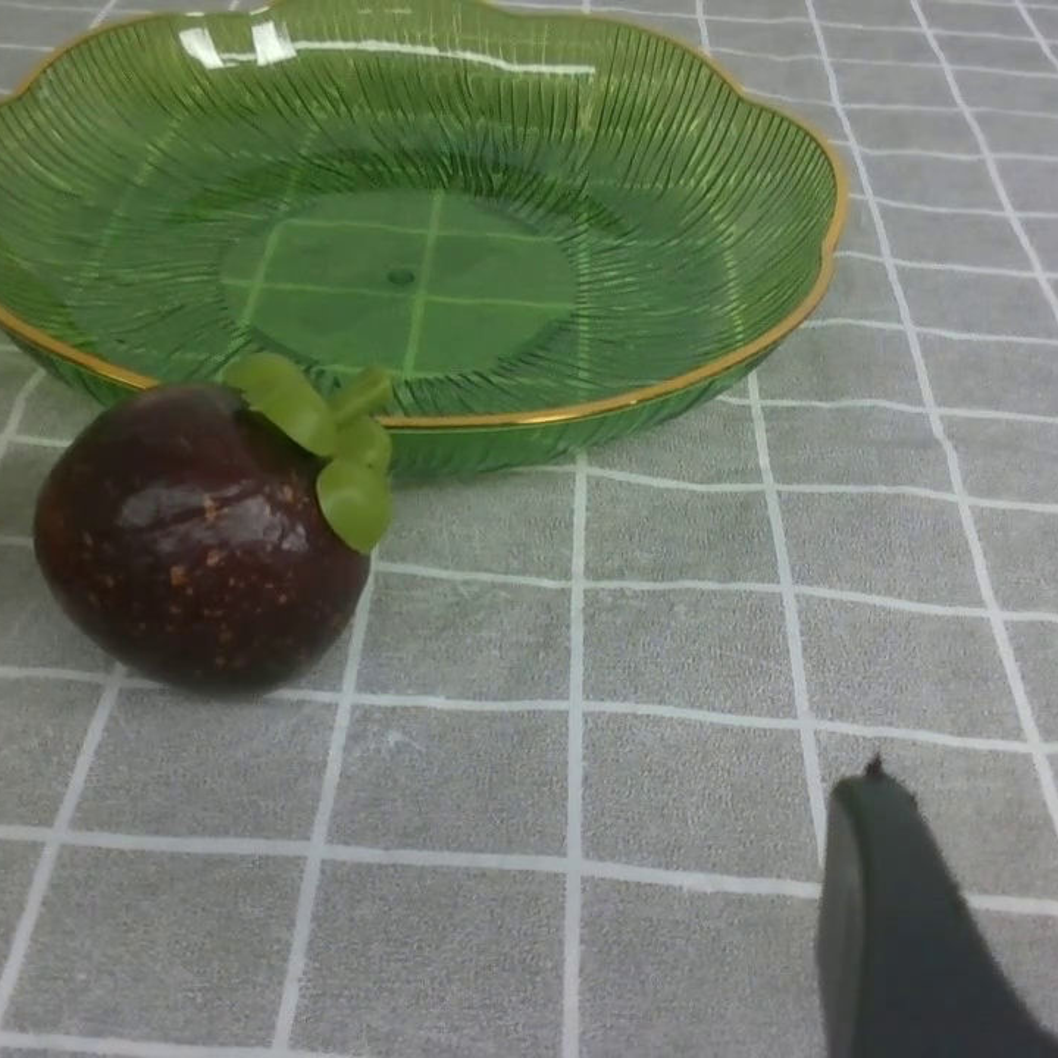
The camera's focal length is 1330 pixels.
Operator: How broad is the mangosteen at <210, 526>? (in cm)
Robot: 6.7 centimetres wide.
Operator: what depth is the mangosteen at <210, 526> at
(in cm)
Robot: I'd say 24.4 centimetres.
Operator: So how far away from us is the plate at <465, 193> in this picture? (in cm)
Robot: 44.4 centimetres.
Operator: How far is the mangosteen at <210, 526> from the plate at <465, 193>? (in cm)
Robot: roughly 23.4 centimetres
